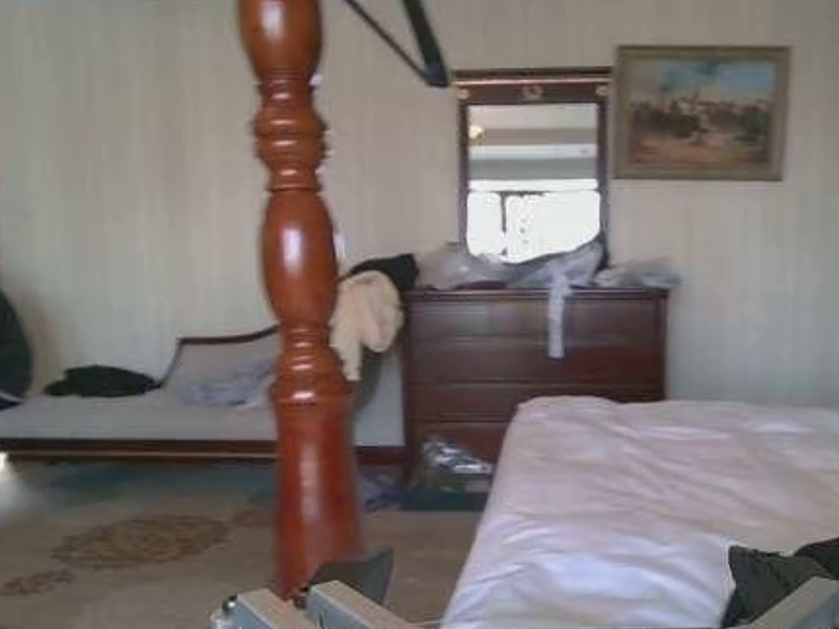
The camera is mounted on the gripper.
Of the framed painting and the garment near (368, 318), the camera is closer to the garment.
